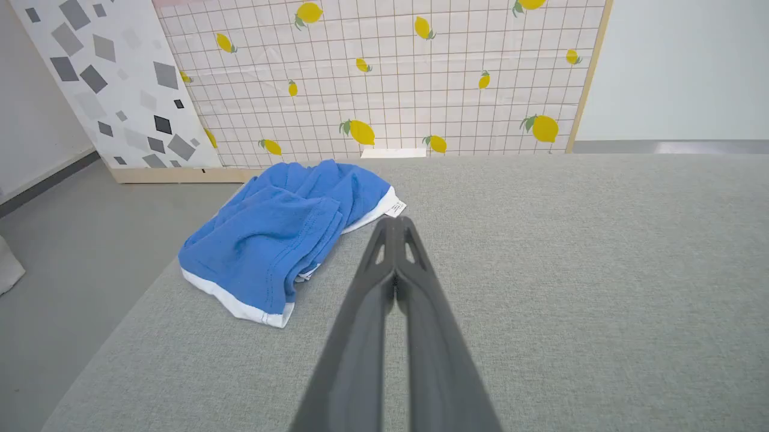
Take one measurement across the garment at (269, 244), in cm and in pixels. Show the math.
Real size ≈ 20.0 cm
Edge pixels: (219, 300), (344, 164)
Size in the image = √((344 − 219)² + (300 − 164)²) = 185 px
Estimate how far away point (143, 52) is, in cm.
88.0
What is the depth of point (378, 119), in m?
0.94
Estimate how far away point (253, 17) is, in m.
0.80
